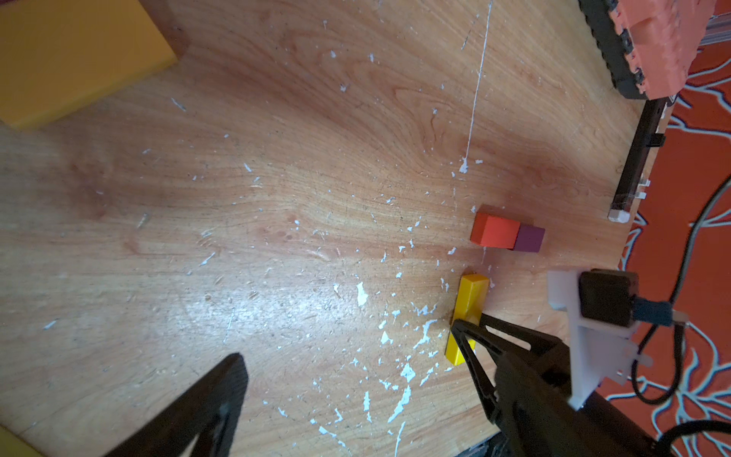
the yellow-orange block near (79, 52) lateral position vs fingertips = left: 106 mm
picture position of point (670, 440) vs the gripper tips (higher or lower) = lower
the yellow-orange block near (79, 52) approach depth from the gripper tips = 47 mm
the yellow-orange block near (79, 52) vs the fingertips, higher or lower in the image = higher
